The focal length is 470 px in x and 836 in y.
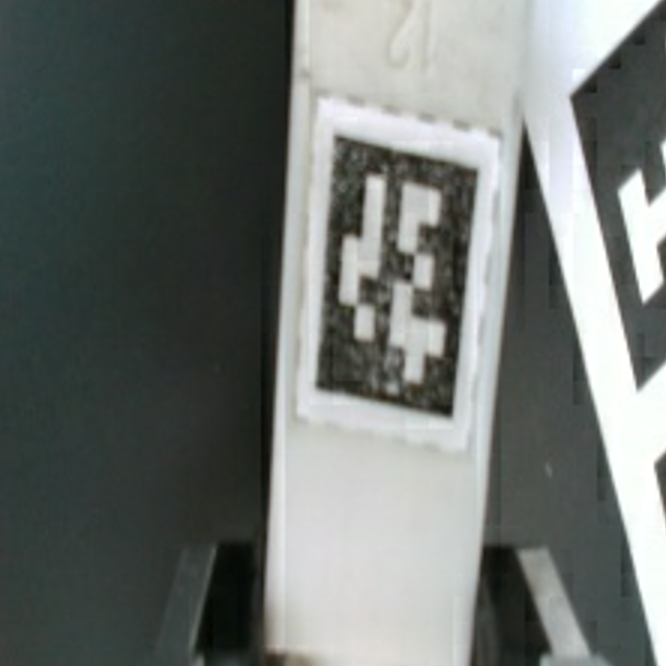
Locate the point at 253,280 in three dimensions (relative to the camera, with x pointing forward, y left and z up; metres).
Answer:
(0.110, 0.018, 0.007)

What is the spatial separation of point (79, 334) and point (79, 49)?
0.114ft

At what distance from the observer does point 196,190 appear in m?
0.106

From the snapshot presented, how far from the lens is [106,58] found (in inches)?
3.94

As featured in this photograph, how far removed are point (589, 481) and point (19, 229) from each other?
0.141m

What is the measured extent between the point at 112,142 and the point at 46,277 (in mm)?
23

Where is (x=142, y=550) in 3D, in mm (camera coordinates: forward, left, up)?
(116, 46, -30)

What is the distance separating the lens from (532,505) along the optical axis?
0.124 m

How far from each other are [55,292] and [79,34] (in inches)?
1.25

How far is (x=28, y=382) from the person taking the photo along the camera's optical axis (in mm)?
108

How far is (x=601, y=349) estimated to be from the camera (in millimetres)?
120

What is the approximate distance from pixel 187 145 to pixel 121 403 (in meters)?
0.037

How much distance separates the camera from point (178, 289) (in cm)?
10.8

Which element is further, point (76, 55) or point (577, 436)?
point (577, 436)

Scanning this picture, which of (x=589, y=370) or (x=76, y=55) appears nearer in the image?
(x=76, y=55)

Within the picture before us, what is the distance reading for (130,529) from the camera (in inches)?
4.53

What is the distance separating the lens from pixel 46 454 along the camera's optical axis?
0.363ft

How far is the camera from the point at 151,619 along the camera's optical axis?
119mm

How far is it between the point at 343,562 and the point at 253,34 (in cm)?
6.6

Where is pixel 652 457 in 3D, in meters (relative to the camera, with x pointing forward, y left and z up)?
(0.125, -0.085, -0.019)

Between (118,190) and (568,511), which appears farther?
(568,511)
